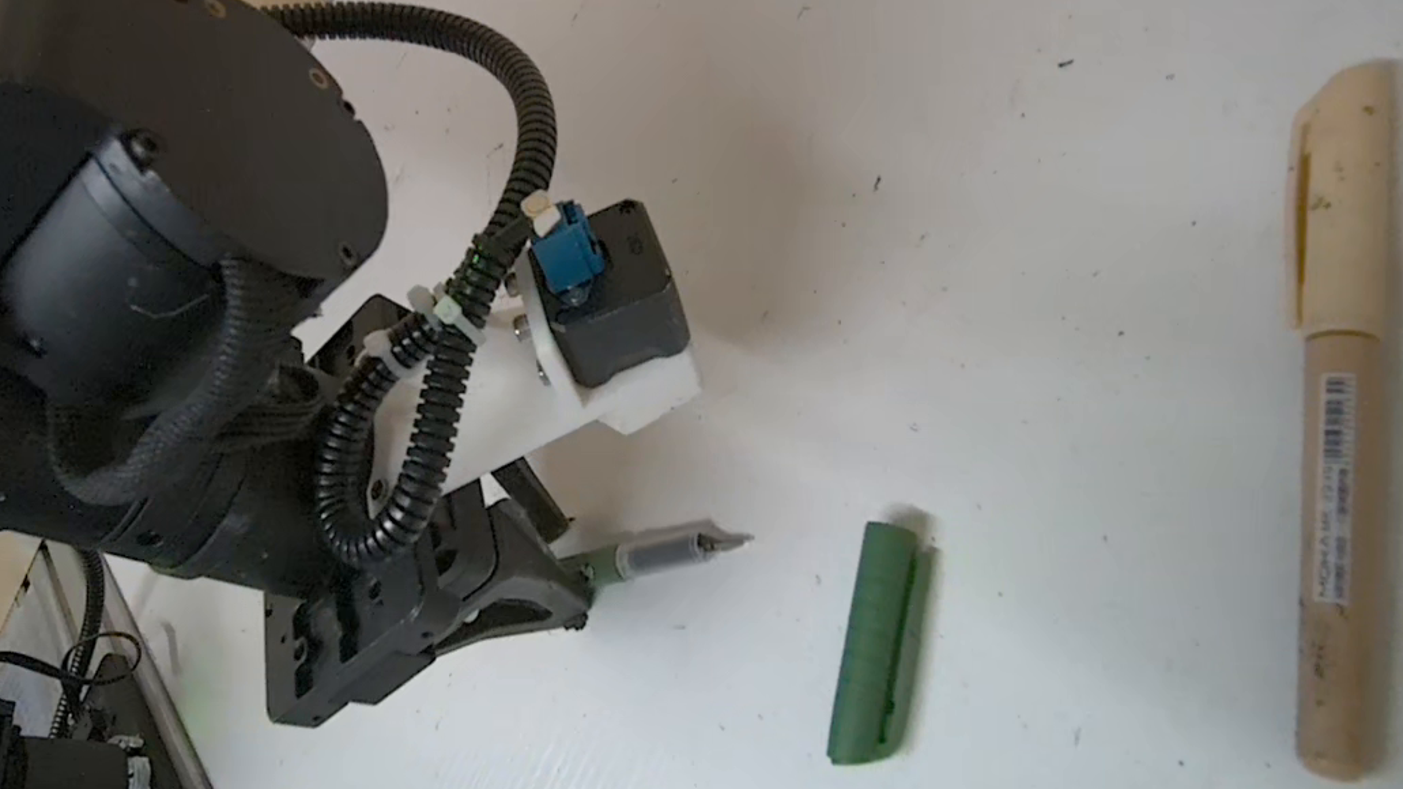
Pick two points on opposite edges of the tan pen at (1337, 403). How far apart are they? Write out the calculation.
Physical size ≈ 13.9 cm
Edges: (1331, 778), (1343, 71)
Apparent size = √((1343 − 1331)² + (778 − 71)²) = 707 px
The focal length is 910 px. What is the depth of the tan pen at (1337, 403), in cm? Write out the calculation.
Distance from the camera = focal length × physical size / apparent size = 910 × 13.9 / 707 = 17.9 cm
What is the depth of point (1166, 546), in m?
0.203
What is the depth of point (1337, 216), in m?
0.192
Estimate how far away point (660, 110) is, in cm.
37.0
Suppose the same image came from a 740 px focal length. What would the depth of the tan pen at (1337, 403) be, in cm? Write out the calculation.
Distance from the camera = focal length × physical size / apparent size = 740 × 13.9 / 707 = 14.5 cm
